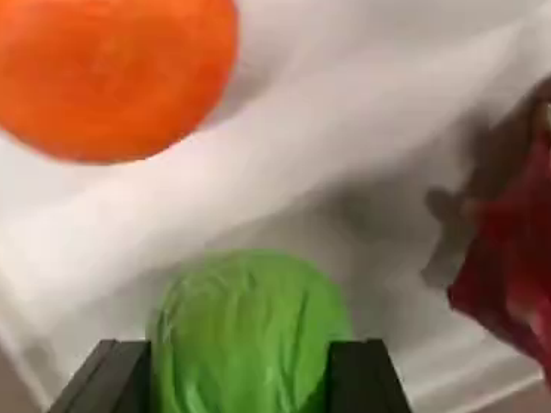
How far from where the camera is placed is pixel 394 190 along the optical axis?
0.207 m

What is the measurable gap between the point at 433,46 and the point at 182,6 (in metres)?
0.102

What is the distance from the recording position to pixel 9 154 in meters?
0.195

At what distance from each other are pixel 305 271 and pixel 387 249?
68 mm

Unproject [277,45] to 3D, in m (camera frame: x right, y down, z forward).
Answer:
(0.001, -0.054, 0.191)

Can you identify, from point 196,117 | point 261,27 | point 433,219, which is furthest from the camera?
point 433,219

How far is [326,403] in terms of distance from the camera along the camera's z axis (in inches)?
5.22

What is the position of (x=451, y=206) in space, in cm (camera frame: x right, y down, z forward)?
(6.5, 0.0, 21.1)

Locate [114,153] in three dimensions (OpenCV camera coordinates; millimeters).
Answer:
(-40, -13, 143)

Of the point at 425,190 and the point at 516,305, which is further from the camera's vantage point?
the point at 425,190

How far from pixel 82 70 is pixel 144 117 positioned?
0.058ft

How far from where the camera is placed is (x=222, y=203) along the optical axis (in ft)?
0.670

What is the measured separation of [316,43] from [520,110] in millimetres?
78

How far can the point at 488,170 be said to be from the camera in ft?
0.682

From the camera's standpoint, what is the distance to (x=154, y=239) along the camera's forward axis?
0.676 feet

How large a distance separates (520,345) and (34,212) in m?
0.165

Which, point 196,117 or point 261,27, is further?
point 261,27

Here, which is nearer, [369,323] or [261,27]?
[261,27]

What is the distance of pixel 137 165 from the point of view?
19.9 cm

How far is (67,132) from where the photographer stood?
0.134 m

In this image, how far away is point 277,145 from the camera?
200 mm

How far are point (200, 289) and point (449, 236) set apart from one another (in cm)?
10.9

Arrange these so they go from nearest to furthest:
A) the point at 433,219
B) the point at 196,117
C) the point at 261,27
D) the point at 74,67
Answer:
the point at 74,67
the point at 196,117
the point at 261,27
the point at 433,219
